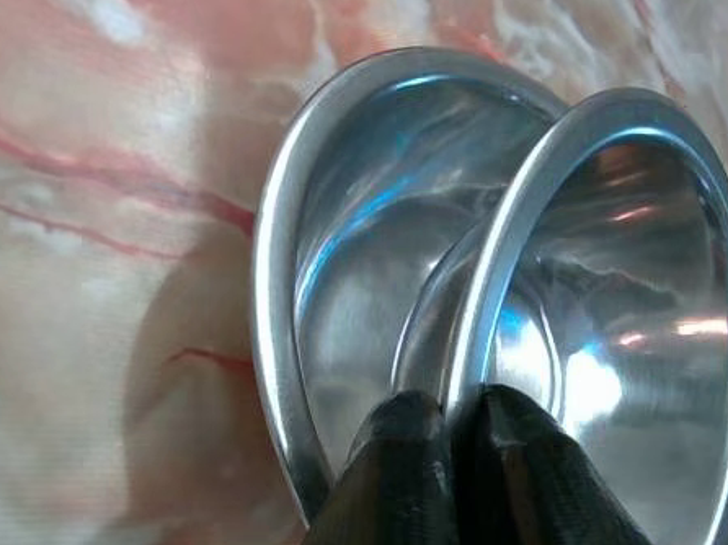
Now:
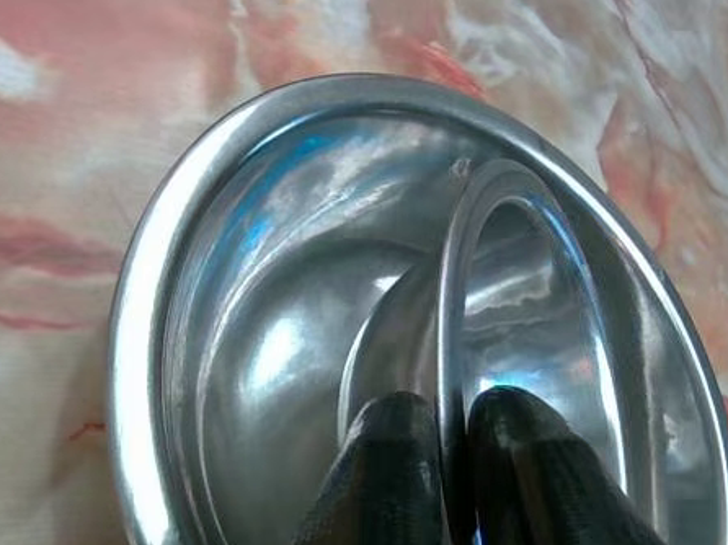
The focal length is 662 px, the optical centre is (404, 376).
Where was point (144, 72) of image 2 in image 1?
[235, 32]
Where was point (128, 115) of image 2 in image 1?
[221, 69]
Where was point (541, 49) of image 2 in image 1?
[575, 54]
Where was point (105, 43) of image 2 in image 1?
[201, 1]
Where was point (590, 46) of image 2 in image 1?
[617, 56]
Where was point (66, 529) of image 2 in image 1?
[168, 442]
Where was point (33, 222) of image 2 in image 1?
[139, 158]
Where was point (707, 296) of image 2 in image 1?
hidden
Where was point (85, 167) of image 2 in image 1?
[185, 113]
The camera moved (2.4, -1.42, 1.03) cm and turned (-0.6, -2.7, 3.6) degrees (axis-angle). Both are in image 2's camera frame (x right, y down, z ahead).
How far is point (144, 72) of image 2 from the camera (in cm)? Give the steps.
In image 1: (235, 32)
Lens distortion: small
Without the rotation = (235, 32) rotated by (0.6, 2.7, -3.6) degrees = (246, 37)
Disparity in x = 246 − 144 = 102 px
Pixels from centre = 246 − 404 = -158 px
Depth = (focal length × move right − pixels from centre × move ahead) / disparity = (662 × 2.4 − (-158) × 1.03) / 102 = (1588.8 − (-162.74)) / 102 = 1751.54 / 102 = 17.2 cm
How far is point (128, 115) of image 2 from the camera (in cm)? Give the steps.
In image 1: (221, 69)
Lens distortion: small
Without the rotation = (221, 69) rotated by (0.6, 2.7, -3.6) degrees = (234, 75)
Disparity in x = 234 − 128 = 106 px
Pixels from centre = 234 − 404 = -170 px
Depth = (focal length × move right − pixels from centre × move ahead) / disparity = (662 × 2.4 − (-170) × 1.03) / 106 = (1588.8 − (-175.1)) / 106 = 1763.9 / 106 = 16.6 cm
